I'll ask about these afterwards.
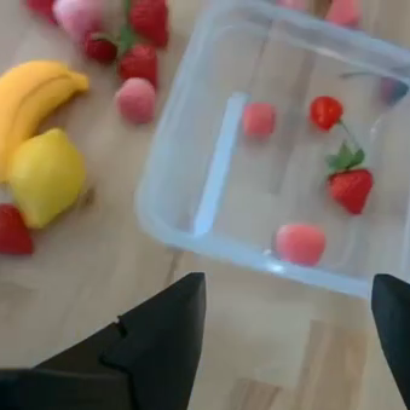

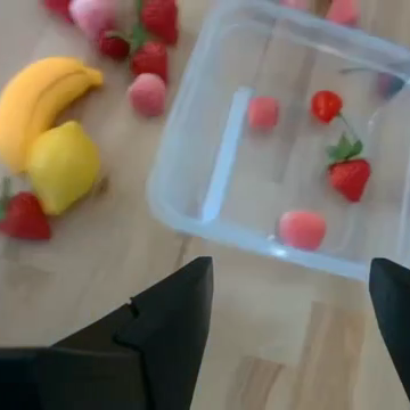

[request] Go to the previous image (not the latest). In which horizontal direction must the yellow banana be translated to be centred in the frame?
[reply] Right
